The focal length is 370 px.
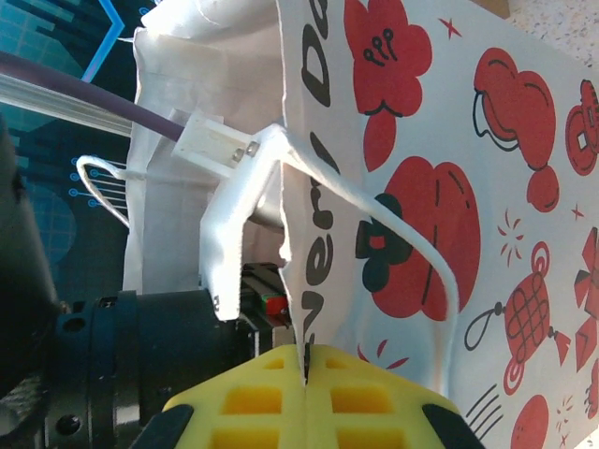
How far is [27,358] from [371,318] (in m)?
0.10

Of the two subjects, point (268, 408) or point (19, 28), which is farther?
point (19, 28)

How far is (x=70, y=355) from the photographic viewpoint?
0.11 meters

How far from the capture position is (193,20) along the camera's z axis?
16.4 centimetres

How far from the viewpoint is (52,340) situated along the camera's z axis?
0.341 feet

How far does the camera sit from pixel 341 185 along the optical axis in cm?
8.5

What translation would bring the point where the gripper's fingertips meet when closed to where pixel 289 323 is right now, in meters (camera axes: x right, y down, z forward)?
(-0.005, -0.005, 0.023)

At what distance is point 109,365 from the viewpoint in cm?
10.9

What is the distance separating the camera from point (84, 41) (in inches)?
26.36

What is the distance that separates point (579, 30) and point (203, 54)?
28.1 cm

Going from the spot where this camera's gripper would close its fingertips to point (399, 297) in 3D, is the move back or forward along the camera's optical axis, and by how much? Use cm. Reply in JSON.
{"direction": "forward", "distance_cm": 3.2}

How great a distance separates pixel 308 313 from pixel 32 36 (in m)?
0.83

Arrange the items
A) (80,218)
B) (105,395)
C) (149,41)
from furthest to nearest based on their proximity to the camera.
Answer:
(80,218)
(149,41)
(105,395)

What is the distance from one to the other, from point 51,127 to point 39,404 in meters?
0.90

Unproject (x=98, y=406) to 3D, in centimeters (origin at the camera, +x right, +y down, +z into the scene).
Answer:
(-5.8, 5.1, 10.4)

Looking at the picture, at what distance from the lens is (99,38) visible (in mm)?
667

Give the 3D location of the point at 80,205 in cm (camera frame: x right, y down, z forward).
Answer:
(-48.9, -5.1, 80.9)

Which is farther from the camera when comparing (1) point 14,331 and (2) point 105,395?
(2) point 105,395

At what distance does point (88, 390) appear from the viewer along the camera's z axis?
104 mm

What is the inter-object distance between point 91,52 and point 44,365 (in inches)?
30.73

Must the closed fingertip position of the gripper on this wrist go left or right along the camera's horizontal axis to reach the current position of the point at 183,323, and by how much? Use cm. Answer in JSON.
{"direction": "left", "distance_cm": 4.1}

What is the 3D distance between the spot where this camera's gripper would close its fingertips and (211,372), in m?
0.04

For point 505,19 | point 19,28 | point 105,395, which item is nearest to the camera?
point 105,395

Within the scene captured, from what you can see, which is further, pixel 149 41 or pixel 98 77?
pixel 98 77

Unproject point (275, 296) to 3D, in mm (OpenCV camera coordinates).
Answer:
(-9, 23, 125)

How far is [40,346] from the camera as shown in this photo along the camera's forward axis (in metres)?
0.10

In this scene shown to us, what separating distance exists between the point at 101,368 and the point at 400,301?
0.315ft
